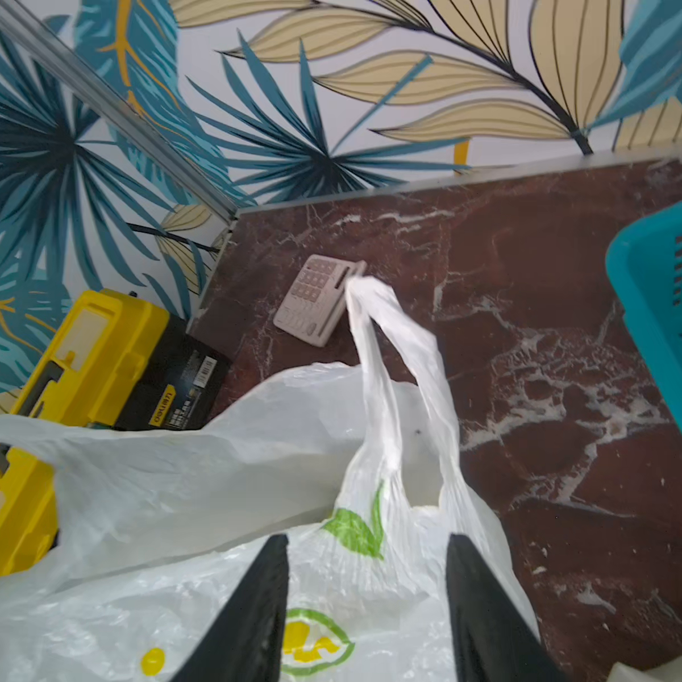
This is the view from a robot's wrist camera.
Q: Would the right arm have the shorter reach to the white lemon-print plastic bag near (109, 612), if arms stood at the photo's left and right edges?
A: no
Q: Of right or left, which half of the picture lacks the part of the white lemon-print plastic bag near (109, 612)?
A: right
